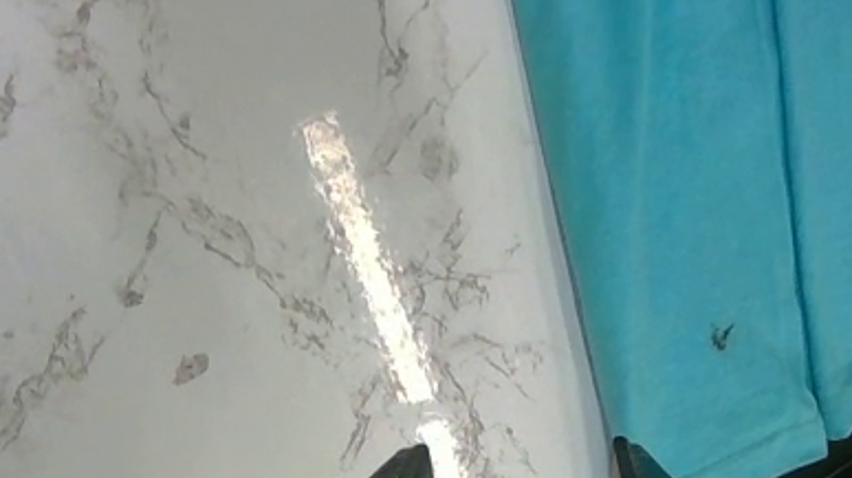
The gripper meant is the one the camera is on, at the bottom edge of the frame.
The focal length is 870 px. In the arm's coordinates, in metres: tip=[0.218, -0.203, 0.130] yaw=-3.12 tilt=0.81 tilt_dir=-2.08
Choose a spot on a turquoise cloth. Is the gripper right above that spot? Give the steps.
Turquoise cloth: at (749, 298)
Spot straight below the gripper: (326, 346)
Offset right in the image ≈ 0.159 m
Offset up in the image ≈ 0.004 m
Image right, in the arm's axes = (cos(yaw), sin(yaw)) = (cos(-3.12), sin(-3.12)) = (-1.000, -0.022)
Image up, in the arm's axes = (-sin(yaw), cos(yaw)) = (0.022, -1.000)
Move = offset right · image right + offset up · image up = 0.159 · (-1.000, -0.022) + 0.004 · (0.022, -1.000) = (-0.159, -0.007) m
Target = tip + move = (0.218, -0.203) + (-0.159, -0.007) = (0.059, -0.210) m
Distance to move = √((-0.159)² + (-0.007)²) = 0.159 m
Lined up (within 0.02 m)? 0.159 ≥ 0.02, so no
